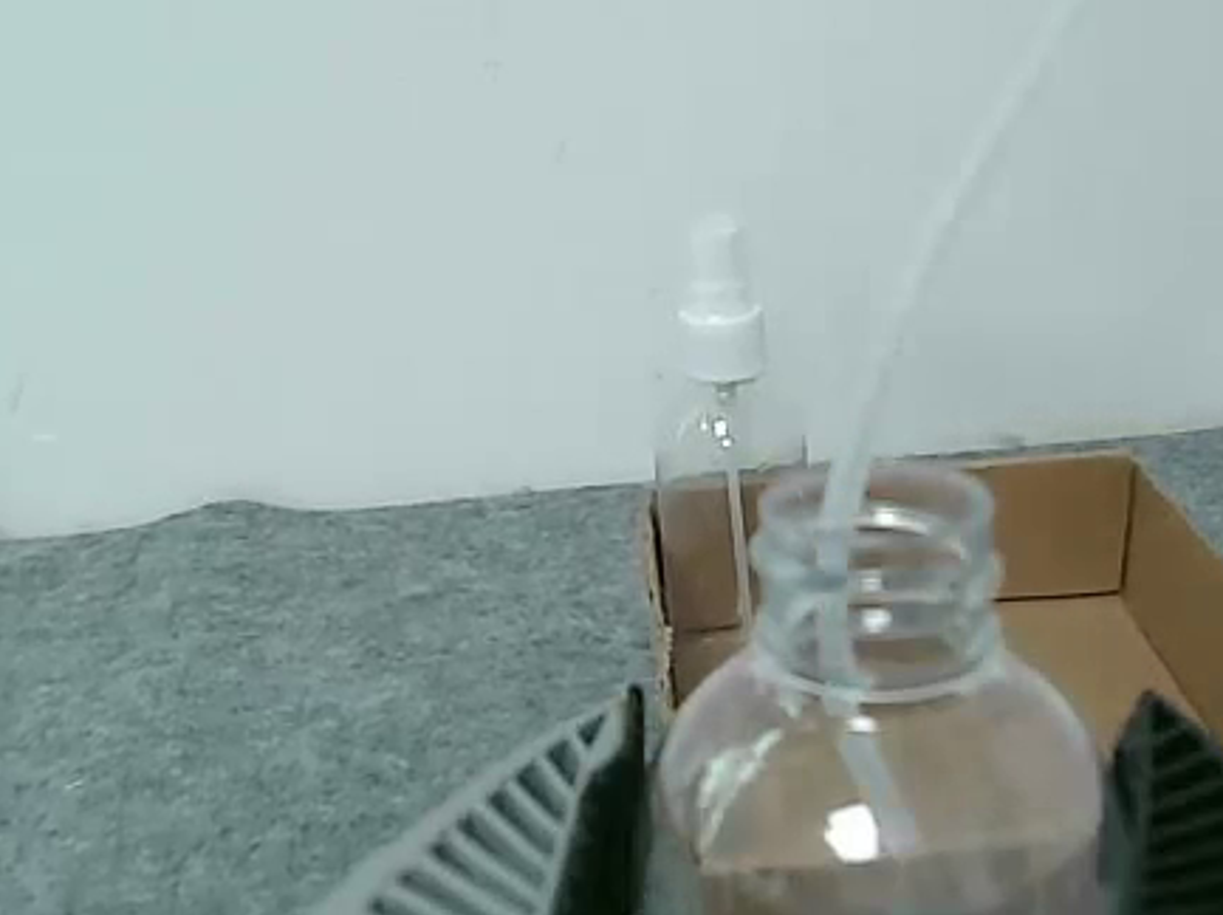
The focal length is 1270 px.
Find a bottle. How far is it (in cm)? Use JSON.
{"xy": [877, 902], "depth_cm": 11.1}
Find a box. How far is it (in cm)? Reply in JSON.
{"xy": [1122, 602], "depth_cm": 49.8}
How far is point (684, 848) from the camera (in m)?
0.117
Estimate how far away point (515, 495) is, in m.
0.587
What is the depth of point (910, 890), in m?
0.111
